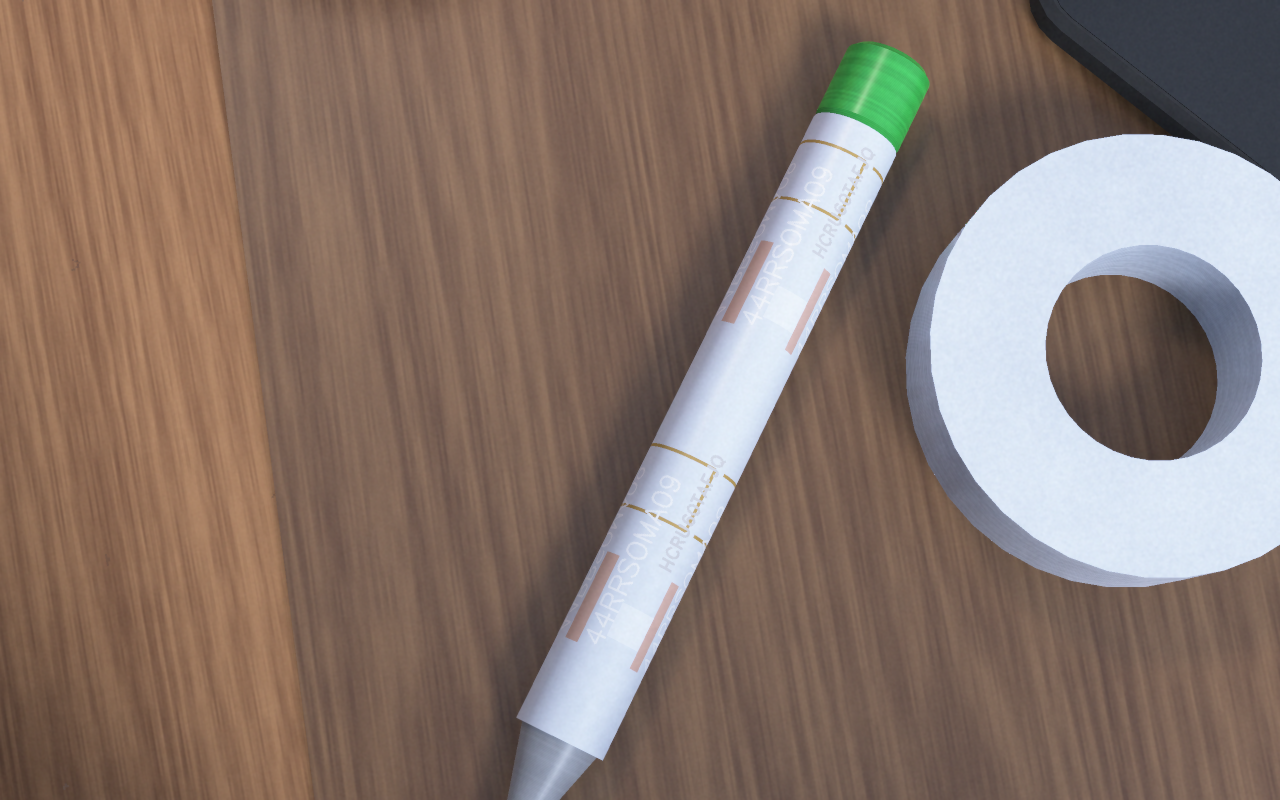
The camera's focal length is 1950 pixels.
Are the camera and pixel <1248, 161> less than 0.2 metres apart? Write 1 for yes and 0 for no. 0
What's the camera depth reading for the marker at pixel <715, 421>? Give it in meters. Use a full sentence. In this image, the depth of the marker at pixel <715, 421> is roughly 0.284 metres.
Are the camera and pixel <476, 59> more than 0.4 metres apart? Write 1 for yes and 0 for no. 0
How far away from the viewer does pixel <1208, 497> sit? Give it in meters. Use a full sentence. From the lens, pixel <1208, 497> is about 0.281 metres away.
What distance separates pixel <437, 474> from the camera? Give it in meters. Use a full sentence. Pixel <437, 474> is at a depth of 0.294 metres.
Distance from the marker at pixel <715, 421> to pixel <1241, 117>? Give it in meters. Use a full sentence. The real-world distance between pixel <1241, 117> and the marker at pixel <715, 421> is approximately 0.096 metres.
